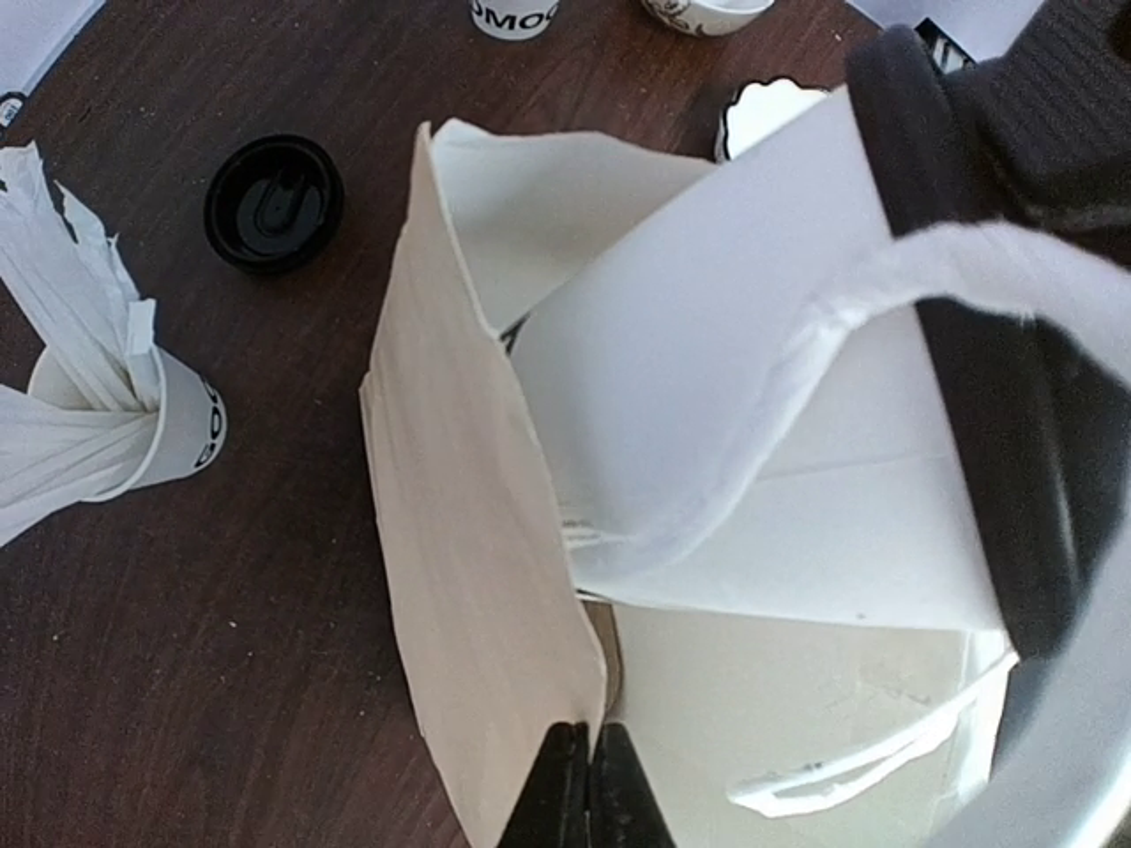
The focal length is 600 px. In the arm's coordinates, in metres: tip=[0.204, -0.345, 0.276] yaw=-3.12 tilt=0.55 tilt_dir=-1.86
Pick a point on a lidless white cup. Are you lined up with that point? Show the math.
Lidless white cup: pixel (504, 25)
Going straight down, the gripper lands at: (504, 571)
Offset right in the image: about -0.018 m
Offset up in the image: about 0.377 m
Image right, in the arm's axes = (cos(yaw), sin(yaw)) = (cos(-3.12), sin(-3.12)) = (-1.000, -0.022)
Image up, in the arm's axes = (-sin(yaw), cos(yaw)) = (0.022, -1.000)
Move = offset right * image right + offset up * image up = -0.018 * (-1.000, -0.022) + 0.377 * (0.022, -1.000) = (0.026, -0.377) m
Goal = tip + move = (0.204, -0.345) + (0.026, -0.377) = (0.230, -0.722) m
Length of the move = sqrt(0.026^2 + (-0.377)^2) = 0.378 m
Lined up (within 0.02 m)? 0.378 >= 0.02, so no
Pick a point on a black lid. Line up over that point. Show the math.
Black lid: pixel (276, 195)
Going straight down, the gripper lands at: (504, 571)
Offset right in the image: about -0.155 m
Offset up in the image: about 0.229 m
Image right, in the arm's axes = (cos(yaw), sin(yaw)) = (cos(-3.12), sin(-3.12)) = (-1.000, -0.022)
Image up, in the arm's axes = (-sin(yaw), cos(yaw)) = (0.022, -1.000)
Move = offset right * image right + offset up * image up = -0.155 * (-1.000, -0.022) + 0.229 * (0.022, -1.000) = (0.160, -0.226) m
Goal = tip + move = (0.204, -0.345) + (0.160, -0.226) = (0.364, -0.571) m
Length of the move = sqrt(0.160^2 + (-0.226)^2) = 0.277 m
Lined up before moving (within 0.02 m)? 0.277 >= 0.02, so no
